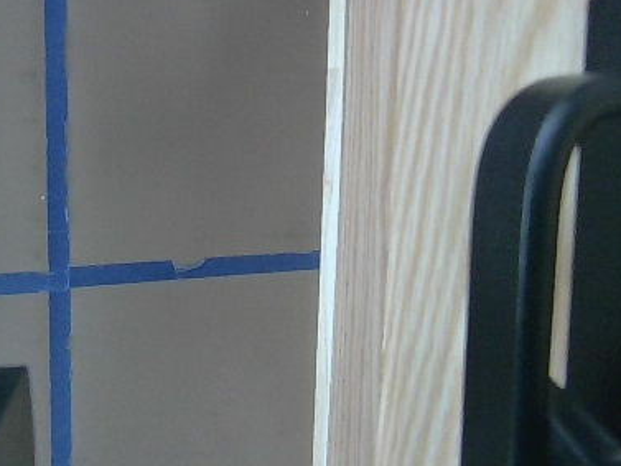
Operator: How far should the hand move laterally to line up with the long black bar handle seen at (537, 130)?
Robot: 43 millimeters right.
